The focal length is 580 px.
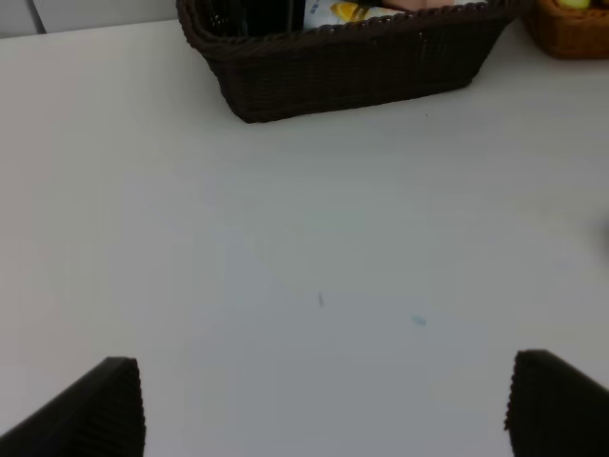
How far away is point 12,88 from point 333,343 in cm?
40.7

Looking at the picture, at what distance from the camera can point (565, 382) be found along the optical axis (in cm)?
10.3

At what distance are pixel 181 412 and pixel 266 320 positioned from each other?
0.09 m

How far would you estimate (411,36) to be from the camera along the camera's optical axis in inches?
19.09

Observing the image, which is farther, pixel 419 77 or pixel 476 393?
pixel 419 77

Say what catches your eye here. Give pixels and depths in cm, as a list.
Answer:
- dark basket (352, 71): 50.7 cm
- orange basket (571, 32): 55.1 cm

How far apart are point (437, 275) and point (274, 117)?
0.704ft

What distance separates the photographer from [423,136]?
0.54 meters

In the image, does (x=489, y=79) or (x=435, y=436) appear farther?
(x=489, y=79)

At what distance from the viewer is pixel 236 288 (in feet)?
1.44

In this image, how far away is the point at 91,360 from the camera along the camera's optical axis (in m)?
0.41

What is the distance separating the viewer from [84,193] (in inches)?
19.36

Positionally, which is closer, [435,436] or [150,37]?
[435,436]

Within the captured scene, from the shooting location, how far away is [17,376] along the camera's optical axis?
1.302 ft

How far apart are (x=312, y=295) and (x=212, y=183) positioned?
0.14m

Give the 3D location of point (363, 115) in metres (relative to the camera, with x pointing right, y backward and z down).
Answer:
(0.051, -0.552, -0.112)

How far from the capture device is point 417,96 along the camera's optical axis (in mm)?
564

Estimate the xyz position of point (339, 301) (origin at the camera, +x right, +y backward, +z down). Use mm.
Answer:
(22, -434, 52)
